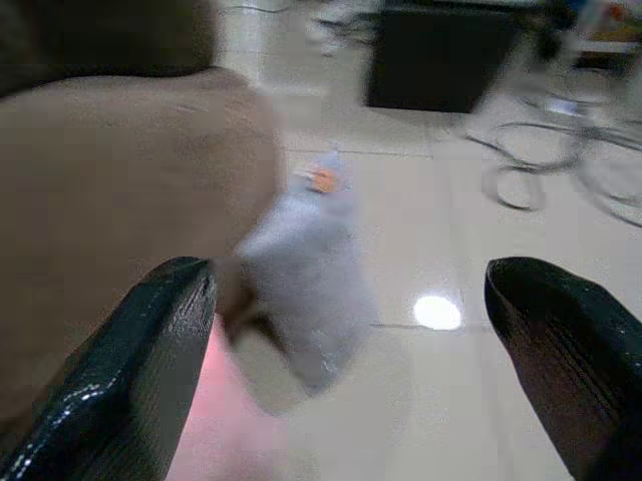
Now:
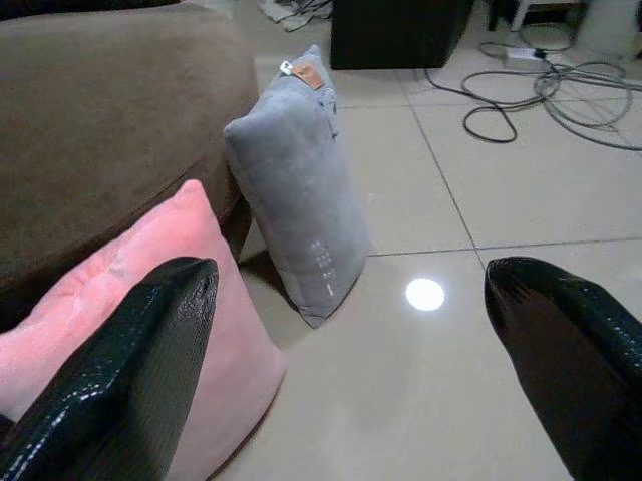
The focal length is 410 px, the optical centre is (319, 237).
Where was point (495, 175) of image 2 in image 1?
[509, 248]
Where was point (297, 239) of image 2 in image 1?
[301, 329]
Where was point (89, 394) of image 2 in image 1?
on the gripper
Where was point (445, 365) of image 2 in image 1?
[428, 453]
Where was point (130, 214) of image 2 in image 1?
hidden
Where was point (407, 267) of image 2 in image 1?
[410, 340]
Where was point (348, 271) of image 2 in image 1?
[348, 349]
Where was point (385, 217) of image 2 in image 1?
[394, 285]
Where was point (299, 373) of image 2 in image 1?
[291, 443]
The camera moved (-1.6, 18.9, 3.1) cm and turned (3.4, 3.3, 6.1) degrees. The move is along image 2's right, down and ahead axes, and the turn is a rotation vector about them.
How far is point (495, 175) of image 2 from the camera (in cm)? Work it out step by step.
Same point in image 1: (509, 248)
Lens distortion: small
Corrected for the turn = (509, 248) rotated by (-3.4, -3.3, -6.1) degrees = (483, 253)
Shift in y = 253 - 175 = 78 px
Pixels from centre = 253 - 237 = 16 px
Depth = (focal length * move down - pixels from centre * move ahead) / shift = (410 * 18.9 - 16 * 3.1) / 78 = (7749 - 49.6) / 78 = 7699.4 / 78 = 98.7 cm
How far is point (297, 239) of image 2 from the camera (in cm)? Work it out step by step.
Same point in image 1: (301, 329)
Lens distortion: small
Corrected for the turn = (301, 329) rotated by (-3.4, -3.3, -6.1) degrees = (288, 358)
Shift in y = 358 - 239 = 119 px
Pixels from centre = 358 - 237 = 121 px
Depth = (focal length * move down - pixels from centre * move ahead) / shift = (410 * 18.9 - 121 * 3.1) / 119 = (7749 - 375.1) / 119 = 7373.9 / 119 = 62.0 cm
